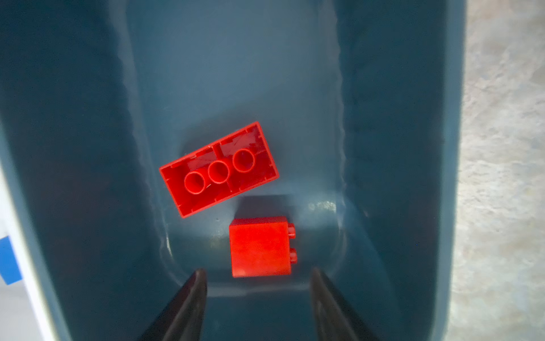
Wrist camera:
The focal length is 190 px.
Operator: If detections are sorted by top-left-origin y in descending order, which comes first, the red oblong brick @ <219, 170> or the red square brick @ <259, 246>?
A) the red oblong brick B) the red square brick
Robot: B)
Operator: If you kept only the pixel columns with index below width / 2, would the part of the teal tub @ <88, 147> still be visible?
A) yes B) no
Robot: A)
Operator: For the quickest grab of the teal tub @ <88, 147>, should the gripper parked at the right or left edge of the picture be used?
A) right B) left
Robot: B)
